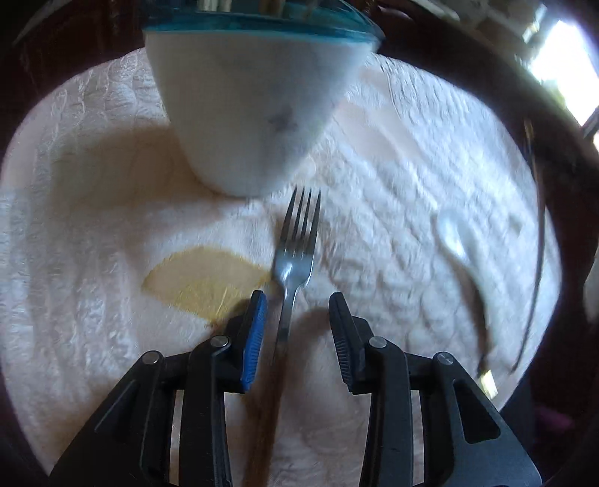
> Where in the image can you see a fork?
(295, 255)
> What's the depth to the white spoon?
18.1 centimeters
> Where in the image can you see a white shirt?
The camera can't see the white shirt from here.
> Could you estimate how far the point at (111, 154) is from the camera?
12.7 centimeters
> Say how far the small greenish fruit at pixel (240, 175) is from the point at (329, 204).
This image doesn't seem to have a small greenish fruit in it.
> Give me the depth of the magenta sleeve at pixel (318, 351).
I can't spot any magenta sleeve.
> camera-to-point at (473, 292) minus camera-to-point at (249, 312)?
6.3 centimeters
